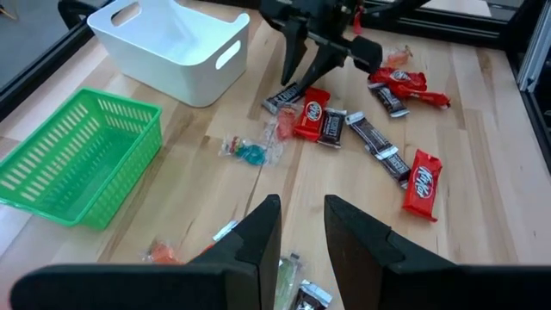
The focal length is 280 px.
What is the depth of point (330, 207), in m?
0.094
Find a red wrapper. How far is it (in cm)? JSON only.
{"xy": [427, 164], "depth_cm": 33.9}
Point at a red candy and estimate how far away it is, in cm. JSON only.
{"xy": [436, 99], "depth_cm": 40.7}
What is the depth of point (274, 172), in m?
0.344
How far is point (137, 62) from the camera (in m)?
0.378
